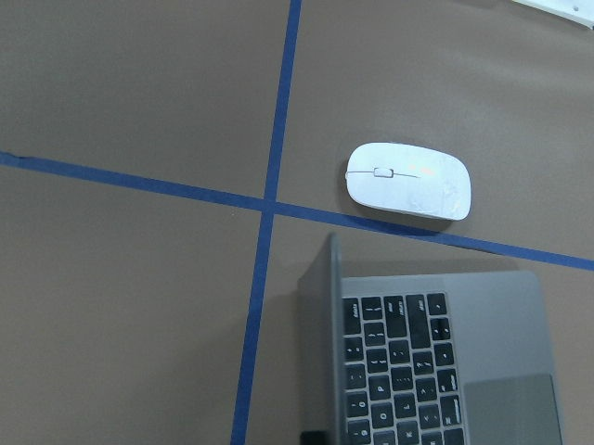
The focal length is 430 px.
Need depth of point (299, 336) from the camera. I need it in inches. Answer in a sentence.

It's roughly 12.7 in from the lens.

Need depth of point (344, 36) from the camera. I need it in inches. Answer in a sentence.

It's roughly 15.2 in from the lens.

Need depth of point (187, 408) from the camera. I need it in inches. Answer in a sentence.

It's roughly 11.5 in from the lens.

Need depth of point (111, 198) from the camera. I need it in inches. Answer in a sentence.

It's roughly 12.2 in from the lens.

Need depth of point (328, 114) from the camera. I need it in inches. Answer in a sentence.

It's roughly 14.5 in from the lens.

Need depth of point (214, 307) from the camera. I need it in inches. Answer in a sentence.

It's roughly 12.2 in from the lens.

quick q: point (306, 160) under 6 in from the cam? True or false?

False.

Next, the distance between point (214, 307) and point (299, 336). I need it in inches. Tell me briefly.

2.6 in or so.

